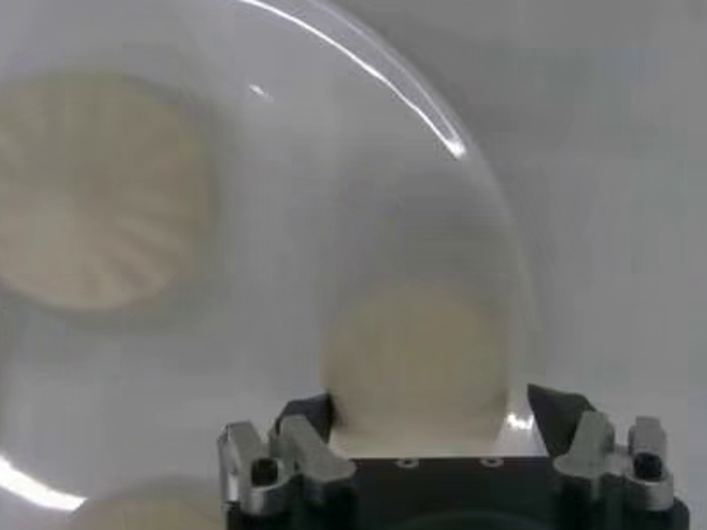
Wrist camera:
Tell me the distance from the camera to the spot at (x=465, y=232). Use mm.
Around 239 mm.
Depth of the spot at (x=133, y=249) from the viewer, in mm?
Somewhere near 218 mm.
Between the spot at (x=4, y=135) and the spot at (x=582, y=126), which is nearer the lens?
the spot at (x=4, y=135)
Tell me the distance from the viewpoint to the spot at (x=232, y=241). Use mm.
It's roughly 231 mm from the lens.
Can you tell how far the steamed baozi located at (x=419, y=354) is from the camera, in mm?
I'd estimate 230 mm.
What is the distance between the camera and the spot at (x=536, y=285), in mm?
Looks like 260 mm.
Could you estimate how far the spot at (x=264, y=386) is from the camera, in mm?
Somewhere near 254 mm.
